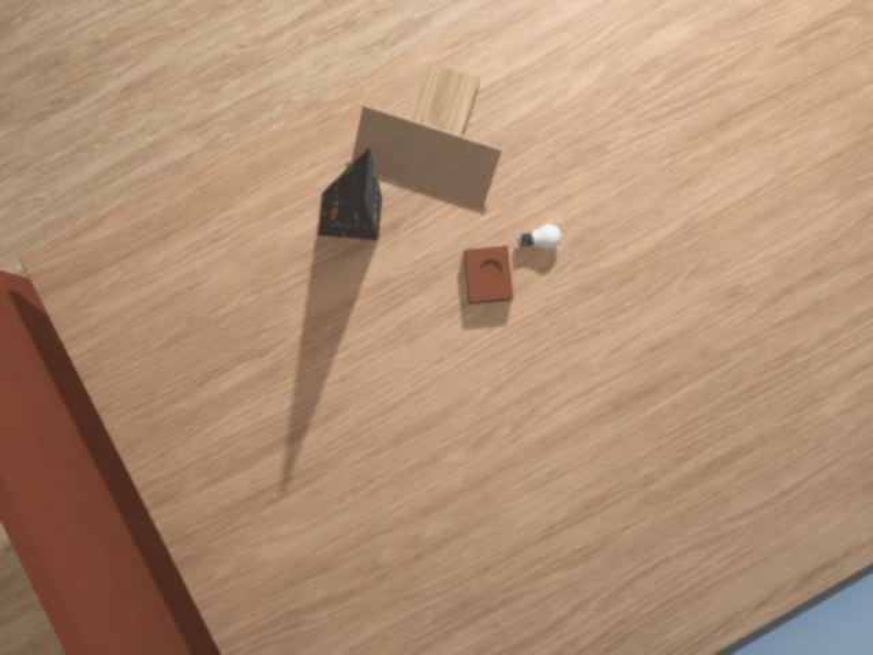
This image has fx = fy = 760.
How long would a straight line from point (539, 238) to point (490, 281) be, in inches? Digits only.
3
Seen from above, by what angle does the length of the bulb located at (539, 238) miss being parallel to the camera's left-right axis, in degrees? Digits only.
7
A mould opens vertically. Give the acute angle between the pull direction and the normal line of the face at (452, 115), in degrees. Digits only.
0
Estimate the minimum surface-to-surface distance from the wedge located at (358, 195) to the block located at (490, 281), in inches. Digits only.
4
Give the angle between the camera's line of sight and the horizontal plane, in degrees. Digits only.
85
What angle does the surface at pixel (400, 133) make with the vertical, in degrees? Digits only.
51
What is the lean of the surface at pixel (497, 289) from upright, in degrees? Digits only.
90
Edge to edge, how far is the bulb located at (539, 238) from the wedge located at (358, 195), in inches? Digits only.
6
